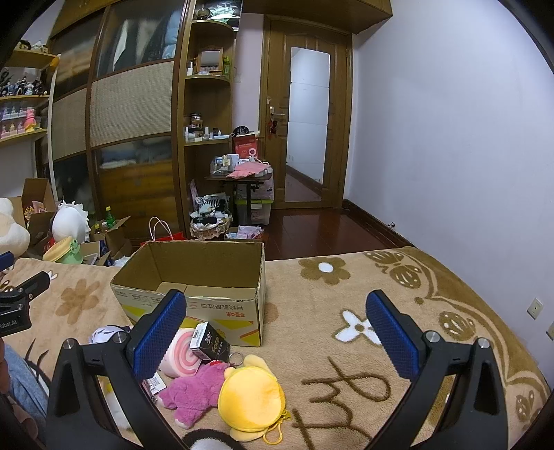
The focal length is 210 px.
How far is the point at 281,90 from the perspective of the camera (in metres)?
1.615

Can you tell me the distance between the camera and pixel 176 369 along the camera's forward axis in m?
0.215

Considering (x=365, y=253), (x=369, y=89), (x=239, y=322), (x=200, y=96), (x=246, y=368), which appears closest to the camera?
(x=246, y=368)

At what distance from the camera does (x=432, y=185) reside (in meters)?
1.103

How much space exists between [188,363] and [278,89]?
1.988 meters

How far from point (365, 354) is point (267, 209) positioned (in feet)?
4.775

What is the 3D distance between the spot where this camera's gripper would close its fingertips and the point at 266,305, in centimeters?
27.3

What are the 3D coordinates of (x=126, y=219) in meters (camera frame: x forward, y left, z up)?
(0.972, 0.830, 0.056)

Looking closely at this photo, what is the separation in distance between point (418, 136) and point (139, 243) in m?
2.138

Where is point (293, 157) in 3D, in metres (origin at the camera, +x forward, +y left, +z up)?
(1.947, -0.161, 0.687)

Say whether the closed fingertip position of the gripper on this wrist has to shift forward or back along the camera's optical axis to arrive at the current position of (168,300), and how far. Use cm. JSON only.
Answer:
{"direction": "back", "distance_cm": 4.1}

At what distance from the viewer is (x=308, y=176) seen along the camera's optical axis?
6.776 feet

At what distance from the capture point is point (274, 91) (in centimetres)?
160.7

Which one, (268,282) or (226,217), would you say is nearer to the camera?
(268,282)

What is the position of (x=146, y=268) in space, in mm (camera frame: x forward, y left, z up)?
(366, 260, -77)

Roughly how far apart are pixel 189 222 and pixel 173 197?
8.36 inches

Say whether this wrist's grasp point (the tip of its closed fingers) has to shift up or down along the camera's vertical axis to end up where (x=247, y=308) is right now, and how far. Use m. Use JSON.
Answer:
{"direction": "down", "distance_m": 0.064}

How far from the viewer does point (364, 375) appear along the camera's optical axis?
23.2 centimetres

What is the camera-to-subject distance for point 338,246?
1553 millimetres

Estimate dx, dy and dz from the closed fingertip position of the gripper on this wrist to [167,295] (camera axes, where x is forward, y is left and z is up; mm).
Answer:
(-38, 54, 4)

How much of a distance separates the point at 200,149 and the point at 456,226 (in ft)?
5.692

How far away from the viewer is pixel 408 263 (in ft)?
1.575

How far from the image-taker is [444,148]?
944mm

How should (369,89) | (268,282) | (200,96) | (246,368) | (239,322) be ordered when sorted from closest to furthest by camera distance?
1. (246,368)
2. (239,322)
3. (268,282)
4. (200,96)
5. (369,89)

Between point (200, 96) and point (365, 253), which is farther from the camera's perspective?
point (200, 96)

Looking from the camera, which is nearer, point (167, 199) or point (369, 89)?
point (167, 199)

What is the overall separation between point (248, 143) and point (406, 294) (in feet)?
5.146
